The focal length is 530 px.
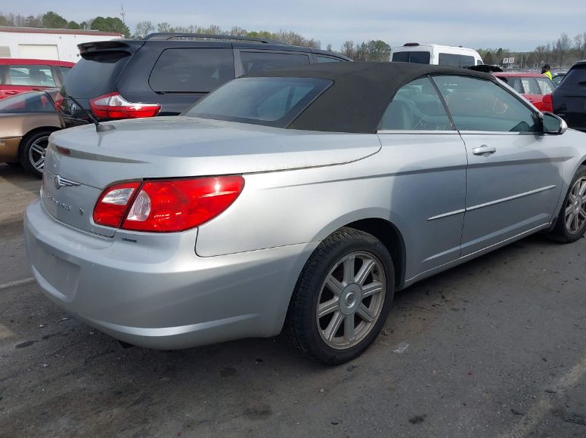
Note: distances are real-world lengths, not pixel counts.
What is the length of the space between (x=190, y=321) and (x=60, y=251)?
2.39ft

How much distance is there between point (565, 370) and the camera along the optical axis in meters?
2.73

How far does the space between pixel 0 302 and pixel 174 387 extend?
171 centimetres

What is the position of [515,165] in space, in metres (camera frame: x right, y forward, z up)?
(1.58, 3.70, 0.38)

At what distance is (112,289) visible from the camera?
221cm

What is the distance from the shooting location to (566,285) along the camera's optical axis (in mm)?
3825

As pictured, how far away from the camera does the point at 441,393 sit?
2.55 m

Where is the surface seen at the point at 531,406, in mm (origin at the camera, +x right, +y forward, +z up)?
(1115, 2439, -880)

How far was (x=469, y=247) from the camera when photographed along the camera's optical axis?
3.53 m

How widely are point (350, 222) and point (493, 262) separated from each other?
7.14 ft

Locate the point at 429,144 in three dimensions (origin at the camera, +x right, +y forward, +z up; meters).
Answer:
(0.81, 3.10, 0.44)

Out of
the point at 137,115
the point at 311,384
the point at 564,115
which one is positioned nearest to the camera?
the point at 311,384

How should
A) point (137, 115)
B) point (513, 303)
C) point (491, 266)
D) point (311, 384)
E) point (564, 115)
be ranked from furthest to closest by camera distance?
point (564, 115)
point (137, 115)
point (491, 266)
point (513, 303)
point (311, 384)

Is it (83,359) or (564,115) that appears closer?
(83,359)

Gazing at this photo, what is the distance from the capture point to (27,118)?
7844 mm

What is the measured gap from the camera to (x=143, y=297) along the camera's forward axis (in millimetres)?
2165

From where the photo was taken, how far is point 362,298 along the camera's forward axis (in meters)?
2.85

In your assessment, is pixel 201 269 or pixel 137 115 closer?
pixel 201 269

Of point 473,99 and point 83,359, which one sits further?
point 473,99

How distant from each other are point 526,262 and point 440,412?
233 cm

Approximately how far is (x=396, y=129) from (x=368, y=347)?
126 cm

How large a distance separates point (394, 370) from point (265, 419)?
763 millimetres

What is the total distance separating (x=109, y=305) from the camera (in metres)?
2.24
